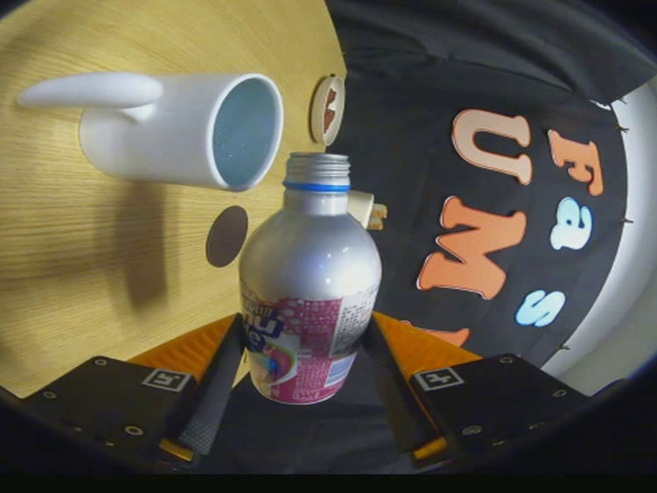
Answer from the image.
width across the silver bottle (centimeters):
6.2
